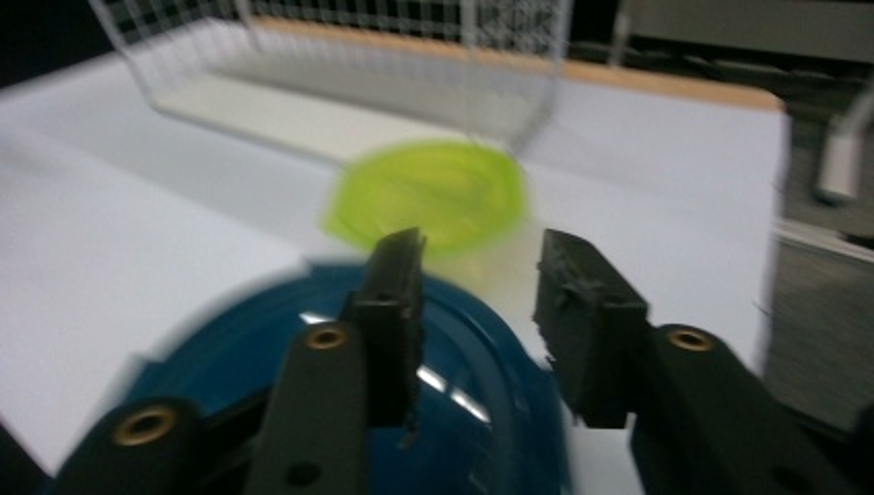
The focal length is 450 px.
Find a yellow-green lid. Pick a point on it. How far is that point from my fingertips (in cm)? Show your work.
Where the fingertips would meet: at (471, 281), depth ≈ 11.2 cm
Yellow-green lid: at (438, 186), depth ≈ 25.6 cm
Ahead = object depth - fingertip depth = 25.6 - 11.2 = 14.4 cm
Right of the fingertips ≈ -0.7 cm
Down from the fingertips ≈ -4.4 cm
Distance = sqrt(ahead^2 + right^2 + down^2) = sqrt(14.4^2 + (-0.7)^2 + (-4.4)^2) = 15.1 cm
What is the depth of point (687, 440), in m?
0.055
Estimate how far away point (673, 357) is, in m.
0.065
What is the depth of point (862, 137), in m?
1.477
